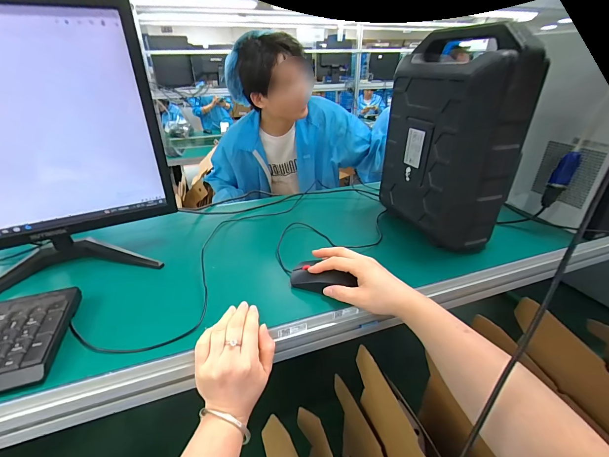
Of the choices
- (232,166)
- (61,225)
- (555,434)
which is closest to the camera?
(555,434)

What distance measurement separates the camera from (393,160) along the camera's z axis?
0.562 meters

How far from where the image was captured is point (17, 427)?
0.321 metres

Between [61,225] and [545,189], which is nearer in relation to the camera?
[61,225]

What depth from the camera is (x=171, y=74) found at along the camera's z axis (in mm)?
2410

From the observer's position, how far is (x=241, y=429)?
0.348m

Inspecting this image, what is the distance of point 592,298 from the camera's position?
1020mm

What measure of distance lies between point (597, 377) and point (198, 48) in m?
2.773

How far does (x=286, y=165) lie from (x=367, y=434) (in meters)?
0.823

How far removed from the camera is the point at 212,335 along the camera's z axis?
13.93 inches

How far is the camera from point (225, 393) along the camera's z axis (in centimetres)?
34.3

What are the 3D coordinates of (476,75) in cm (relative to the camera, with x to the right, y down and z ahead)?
(21.7, -19.3, 38.5)

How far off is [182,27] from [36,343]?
8.474 ft

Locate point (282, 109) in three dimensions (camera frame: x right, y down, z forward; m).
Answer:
(-0.063, -0.342, 0.879)

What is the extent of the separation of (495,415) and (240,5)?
2714mm

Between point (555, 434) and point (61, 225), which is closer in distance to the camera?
point (555, 434)

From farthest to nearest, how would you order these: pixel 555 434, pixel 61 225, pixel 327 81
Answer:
pixel 327 81, pixel 61 225, pixel 555 434

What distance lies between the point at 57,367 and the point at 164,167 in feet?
0.970

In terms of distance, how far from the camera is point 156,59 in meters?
2.337

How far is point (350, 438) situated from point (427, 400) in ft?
0.494

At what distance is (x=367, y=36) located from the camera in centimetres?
246.1

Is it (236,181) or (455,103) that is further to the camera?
(236,181)

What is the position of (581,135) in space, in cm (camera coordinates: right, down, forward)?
(44.6, -15.0, 49.2)
